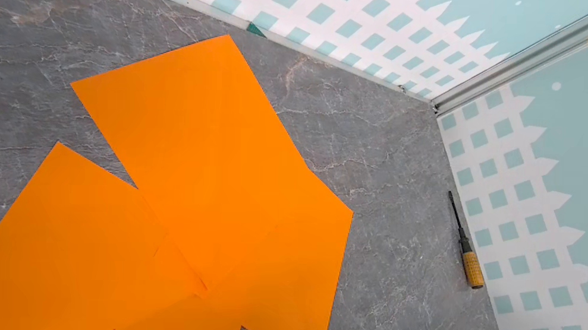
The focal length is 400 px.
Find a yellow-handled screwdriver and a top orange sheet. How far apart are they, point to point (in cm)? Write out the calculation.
Yellow-handled screwdriver: at (474, 275), depth: about 65.0 cm
Top orange sheet: at (117, 280), depth: about 28.8 cm
Difference across the image: about 42.1 cm
Depth difference = 65.0 - 28.8 = 36.2 cm
Straight-line distance = sqrt(difference across the image^2 + depth difference^2) = sqrt(42.1^2 + 36.2^2) = 55.5 cm
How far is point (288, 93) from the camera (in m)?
0.50
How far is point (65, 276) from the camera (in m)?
0.27
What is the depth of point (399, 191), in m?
0.61
